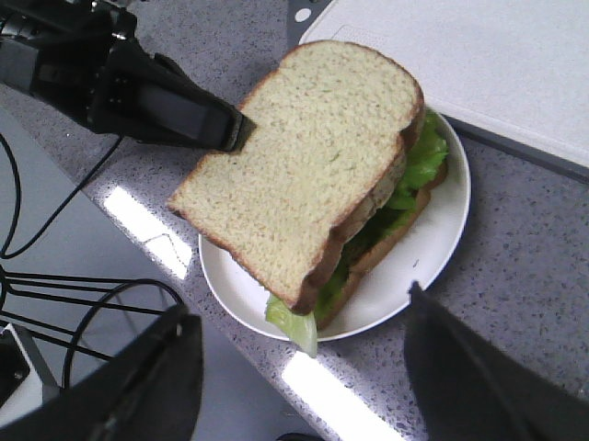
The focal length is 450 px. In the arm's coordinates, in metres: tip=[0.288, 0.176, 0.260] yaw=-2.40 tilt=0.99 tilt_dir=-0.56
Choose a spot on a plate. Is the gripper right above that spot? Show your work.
Plate: at (424, 252)
Where the gripper would land: (418, 419)
Gap right in the image ≈ 0.020 m
Gap up in the image ≈ 0.085 m
Image right, in the arm's axes = (cos(yaw), sin(yaw)) = (cos(-2.40), sin(-2.40)) = (-0.737, -0.675)
Image up, in the arm's axes = (-sin(yaw), cos(yaw)) = (0.675, -0.737)
Move = gap right × image right + gap up × image up = 0.020 × (-0.737, -0.675) + 0.085 × (0.675, -0.737) = (0.043, -0.076) m
Goal = tip + move = (0.288, 0.176) + (0.043, -0.076) = (0.331, 0.100) m
Distance to move = √(0.043² + (-0.076)²) = 0.087 m
Lined up (within 0.02 m)? 0.087 ≥ 0.02, so no
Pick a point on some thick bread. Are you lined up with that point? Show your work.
Thick bread: at (336, 114)
Where the gripper would land: (418, 419)
Gap right in the image ≈ -0.005 m
Gap up in the image ≈ 0.140 m
Image right, in the arm's axes = (cos(yaw), sin(yaw)) = (cos(-2.40), sin(-2.40)) = (-0.737, -0.675)
Image up, in the arm's axes = (-sin(yaw), cos(yaw)) = (0.675, -0.737)
Move = gap right × image right + gap up × image up = -0.005 × (-0.737, -0.675) + 0.140 × (0.675, -0.737) = (0.098, -0.100) m
Goal = tip + move = (0.288, 0.176) + (0.098, -0.100) = (0.386, 0.076) m
Distance to move = √(0.098² + (-0.100)²) = 0.140 m
Lined up (within 0.02 m)? 0.140 ≥ 0.02, so no
